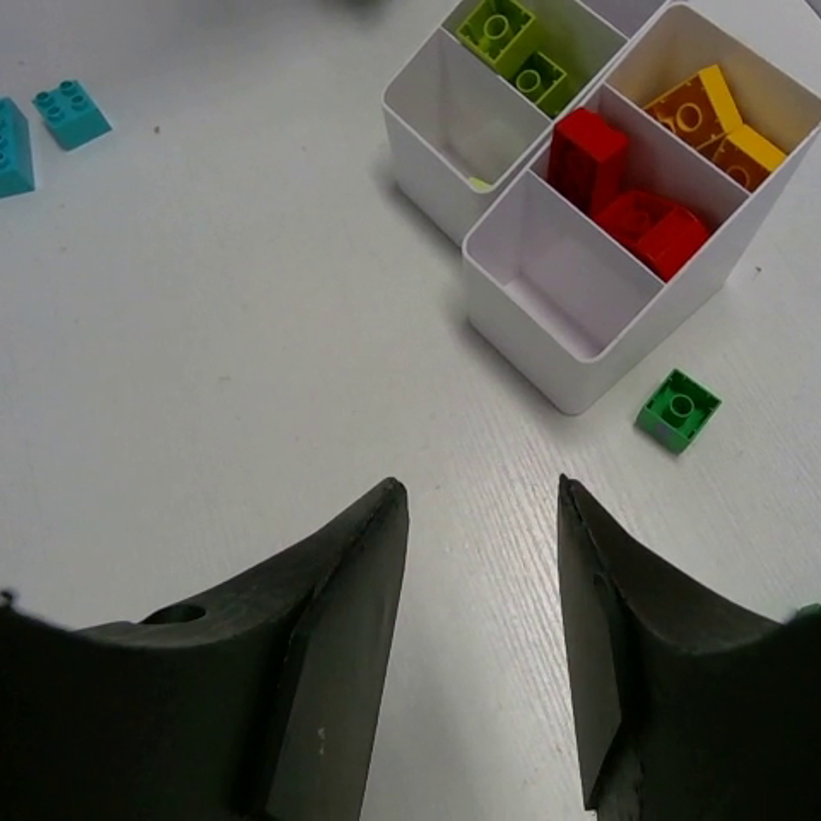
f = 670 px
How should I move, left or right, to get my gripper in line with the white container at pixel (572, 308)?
Right.

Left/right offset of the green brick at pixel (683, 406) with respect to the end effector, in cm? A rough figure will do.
Right: 10 cm.

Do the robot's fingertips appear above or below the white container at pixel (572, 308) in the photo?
Below.

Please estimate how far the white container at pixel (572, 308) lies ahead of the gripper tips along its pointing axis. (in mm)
214 mm.

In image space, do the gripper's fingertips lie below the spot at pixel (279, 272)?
Yes.

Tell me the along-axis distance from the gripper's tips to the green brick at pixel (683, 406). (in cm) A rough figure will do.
16 cm.

